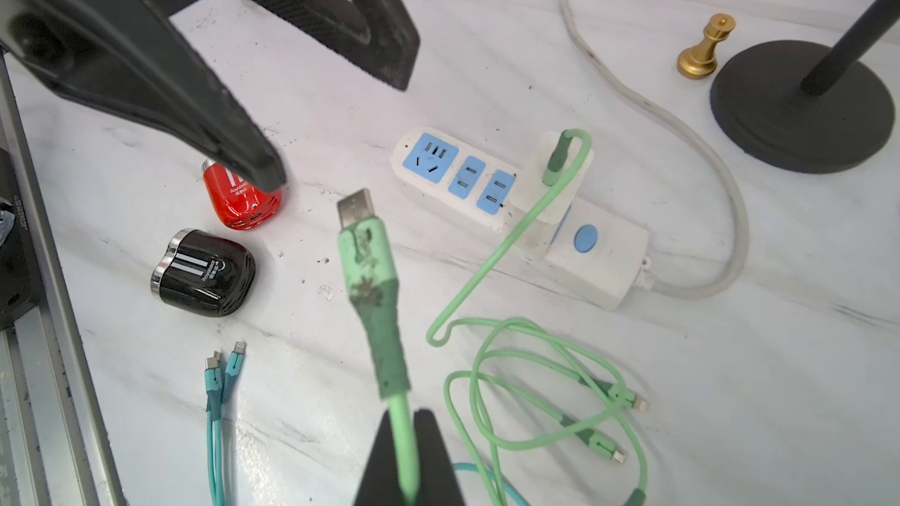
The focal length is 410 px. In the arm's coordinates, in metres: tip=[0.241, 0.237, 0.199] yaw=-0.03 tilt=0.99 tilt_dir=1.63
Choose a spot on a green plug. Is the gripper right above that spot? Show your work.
Green plug: pixel (366, 288)
Spot straight below the gripper: (448, 451)
Gap right in the picture ≈ -0.004 m
Gap up in the picture ≈ 0.023 m
Picture right, in the arm's axes = (cos(yaw), sin(yaw)) = (cos(-0.03), sin(-0.03)) = (1.000, -0.030)
Picture up, in the arm's axes = (-sin(yaw), cos(yaw)) = (0.030, 1.000)
Move = gap right · picture right + gap up · picture up = -0.004 · (1.000, -0.030) + 0.023 · (0.030, 1.000) = (-0.003, 0.023) m
Goal = tip + move = (0.241, 0.237) + (-0.003, 0.023) = (0.238, 0.260) m
Distance to move = √((-0.003)² + 0.023²) = 0.023 m
Lined up (within 0.02 m)? 0.023 ≥ 0.02, so no
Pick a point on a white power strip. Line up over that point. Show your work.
White power strip: pixel (587, 247)
Spot straight below the gripper: (448, 451)
Gap right in the picture ≈ 0.097 m
Gap up in the picture ≈ 0.110 m
Picture right, in the arm's axes = (cos(yaw), sin(yaw)) = (cos(-0.03), sin(-0.03)) = (1.000, -0.030)
Picture up, in the arm's axes = (-sin(yaw), cos(yaw)) = (0.030, 1.000)
Move = gap right · picture right + gap up · picture up = 0.097 · (1.000, -0.030) + 0.110 · (0.030, 1.000) = (0.100, 0.107) m
Goal = tip + move = (0.241, 0.237) + (0.100, 0.107) = (0.341, 0.344) m
Distance to move = √(0.100² + 0.107²) = 0.146 m
Already lined up (within 0.02 m)? 0.146 ≥ 0.02, so no
